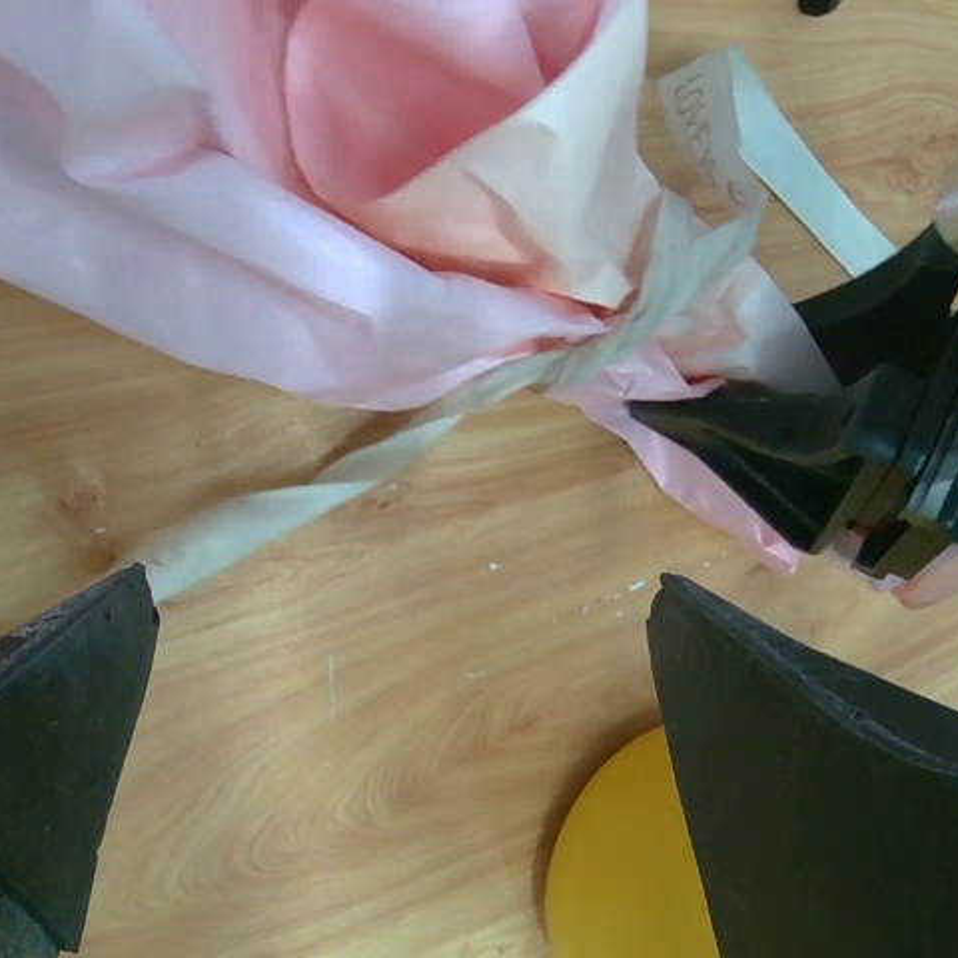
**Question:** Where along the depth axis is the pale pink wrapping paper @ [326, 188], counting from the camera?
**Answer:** 8.9 in

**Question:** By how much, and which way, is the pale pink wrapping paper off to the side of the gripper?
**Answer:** left: 0.8 in

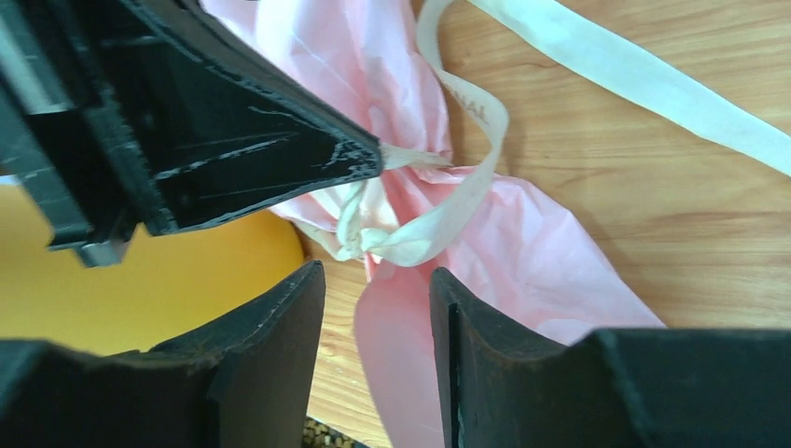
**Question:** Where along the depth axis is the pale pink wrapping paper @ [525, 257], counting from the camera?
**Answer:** 8.0 in

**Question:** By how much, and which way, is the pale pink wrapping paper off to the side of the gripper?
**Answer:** right: 2.9 in

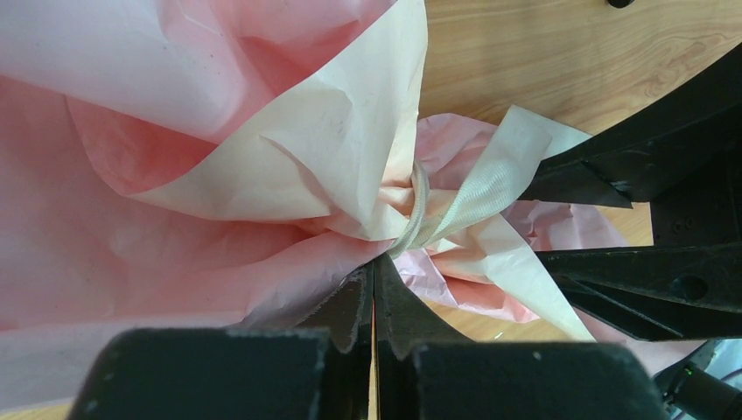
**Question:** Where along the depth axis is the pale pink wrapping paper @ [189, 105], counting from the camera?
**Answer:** 4.0 in

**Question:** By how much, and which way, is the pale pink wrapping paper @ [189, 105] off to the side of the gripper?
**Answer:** left: 1.9 in

